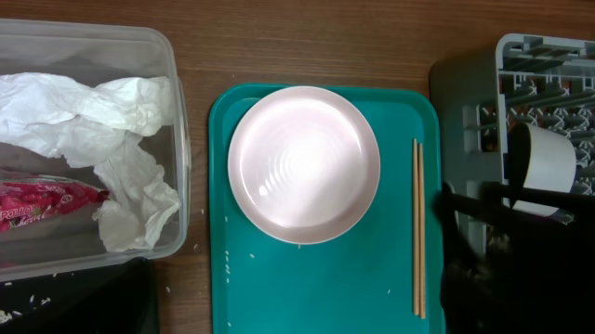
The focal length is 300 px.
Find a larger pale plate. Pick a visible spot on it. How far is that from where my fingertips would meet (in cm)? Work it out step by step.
Where the fingertips would meet: pixel (295, 274), depth ≈ 9.5 cm
Larger pale plate: pixel (304, 159), depth ≈ 37.6 cm
Ahead = object depth − fingertip depth = 37.6 − 9.5 = 28.1 cm
Right of the fingertips ≈ 0.8 cm
Down from the fingertips ≈ -4.5 cm
Total distance = √(ahead² + right² + down²) = √(28.1² + 0.8² + (-4.5)²) = 28.5 cm
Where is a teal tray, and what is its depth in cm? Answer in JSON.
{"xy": [331, 287], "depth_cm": 38.3}
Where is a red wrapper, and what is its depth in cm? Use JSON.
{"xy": [38, 196], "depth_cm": 24.2}
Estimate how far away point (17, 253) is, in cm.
30.1
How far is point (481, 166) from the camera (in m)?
0.36
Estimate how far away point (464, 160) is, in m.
0.38
